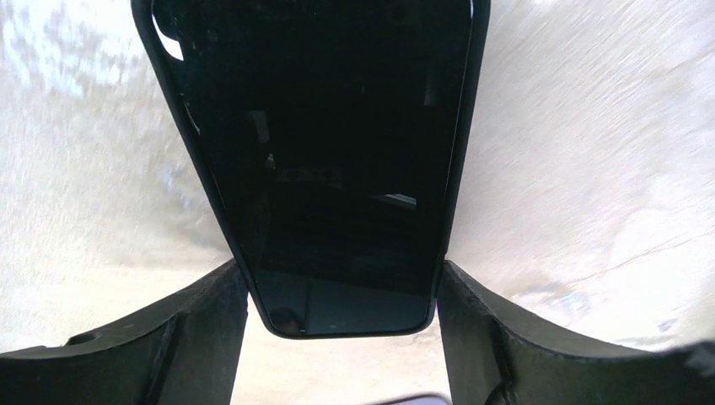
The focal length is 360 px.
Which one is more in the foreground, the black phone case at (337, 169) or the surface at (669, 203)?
the black phone case at (337, 169)
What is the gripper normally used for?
Grasping and holding objects
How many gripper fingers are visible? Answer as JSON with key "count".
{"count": 2}
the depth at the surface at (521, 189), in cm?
12.4 centimeters
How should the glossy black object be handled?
Gently, by its edges, to avoid scratches
